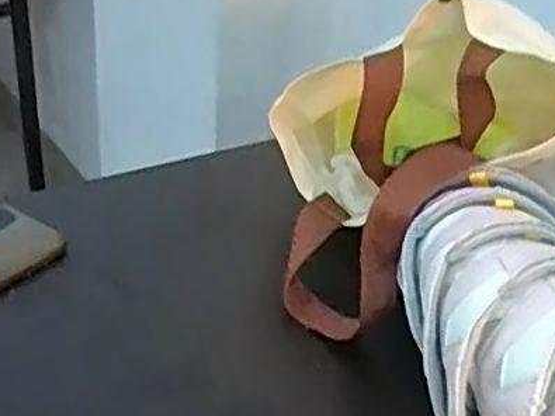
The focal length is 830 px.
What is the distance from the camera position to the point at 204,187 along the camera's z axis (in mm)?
700

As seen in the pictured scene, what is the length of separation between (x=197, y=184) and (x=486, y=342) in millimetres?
350

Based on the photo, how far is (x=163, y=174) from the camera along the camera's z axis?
689mm

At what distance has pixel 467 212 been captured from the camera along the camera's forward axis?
466 mm

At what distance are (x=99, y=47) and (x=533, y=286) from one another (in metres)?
1.42

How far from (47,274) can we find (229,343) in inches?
5.32

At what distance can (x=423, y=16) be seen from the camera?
55.6 centimetres

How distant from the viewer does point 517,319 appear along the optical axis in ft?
1.31

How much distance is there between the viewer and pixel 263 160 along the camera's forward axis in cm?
72.2

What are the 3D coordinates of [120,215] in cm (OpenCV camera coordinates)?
(-12.9, 0.6, 67.3)

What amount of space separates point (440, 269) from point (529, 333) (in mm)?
63

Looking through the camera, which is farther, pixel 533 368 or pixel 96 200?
pixel 96 200

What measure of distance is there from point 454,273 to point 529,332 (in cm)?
5.3

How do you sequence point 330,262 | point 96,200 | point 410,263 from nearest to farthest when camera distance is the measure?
1. point 410,263
2. point 330,262
3. point 96,200

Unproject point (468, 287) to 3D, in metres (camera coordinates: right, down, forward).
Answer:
(0.095, 0.039, 0.421)

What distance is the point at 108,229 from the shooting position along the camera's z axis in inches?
26.36

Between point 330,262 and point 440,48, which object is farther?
point 440,48

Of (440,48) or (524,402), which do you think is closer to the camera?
(524,402)

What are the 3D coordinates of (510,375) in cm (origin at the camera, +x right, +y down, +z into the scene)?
(10.5, 7.6, 38.4)

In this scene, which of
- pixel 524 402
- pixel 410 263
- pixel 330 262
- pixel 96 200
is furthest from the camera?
pixel 96 200

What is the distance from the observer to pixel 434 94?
72.4 centimetres

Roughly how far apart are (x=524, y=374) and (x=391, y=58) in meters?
0.24

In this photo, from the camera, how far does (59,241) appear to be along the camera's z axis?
22.62 inches
